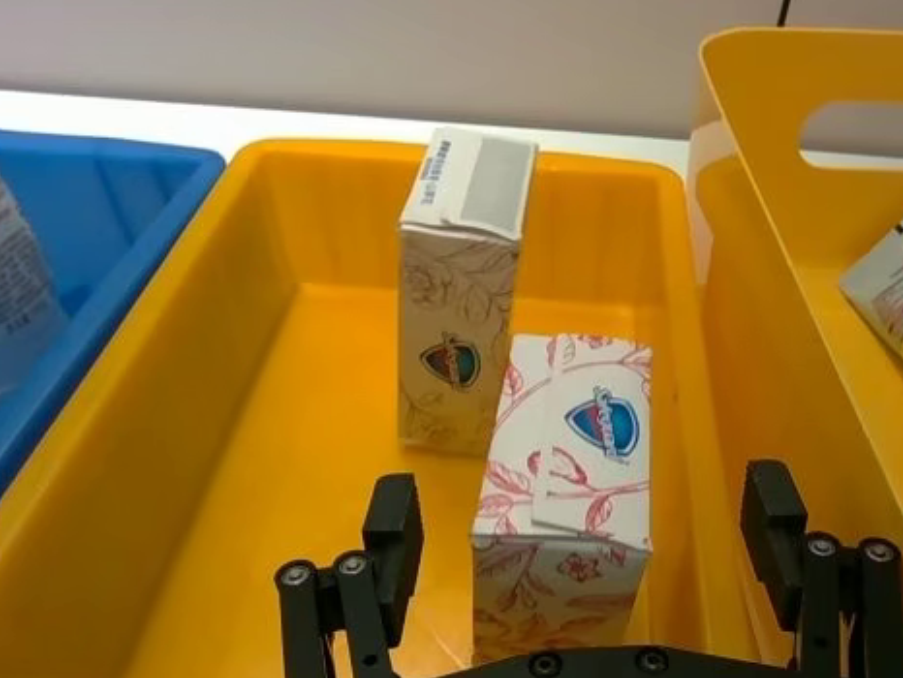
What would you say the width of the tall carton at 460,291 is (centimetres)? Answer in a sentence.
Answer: The real width of the tall carton at 460,291 is roughly 3.3 cm.
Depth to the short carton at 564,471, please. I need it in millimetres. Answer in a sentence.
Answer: The short carton at 564,471 lies at roughly 149 mm from the camera.
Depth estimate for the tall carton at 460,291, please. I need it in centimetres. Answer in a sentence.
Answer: The estimated depth of the tall carton at 460,291 from the camera is 22.5 cm.
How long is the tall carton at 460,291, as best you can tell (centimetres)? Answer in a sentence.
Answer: The longest visible dimension of the tall carton at 460,291 is 11.2 cm.
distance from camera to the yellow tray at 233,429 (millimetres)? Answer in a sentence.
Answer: Seen from the camera, the yellow tray at 233,429 lies at a depth of 285 mm.
